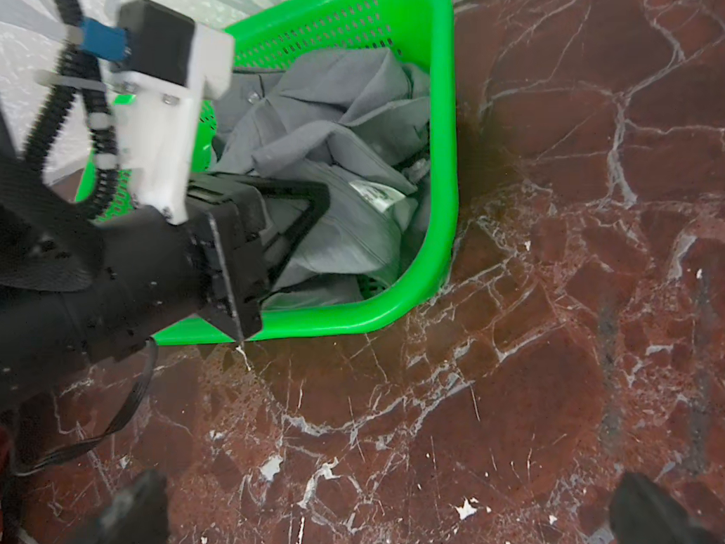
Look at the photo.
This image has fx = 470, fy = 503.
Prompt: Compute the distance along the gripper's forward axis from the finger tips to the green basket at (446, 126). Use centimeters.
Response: 21.6

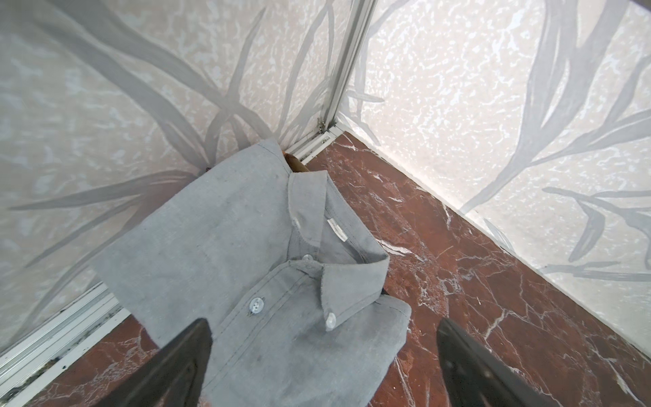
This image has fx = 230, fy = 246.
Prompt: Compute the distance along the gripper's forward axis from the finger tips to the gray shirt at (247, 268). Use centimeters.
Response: 10.8

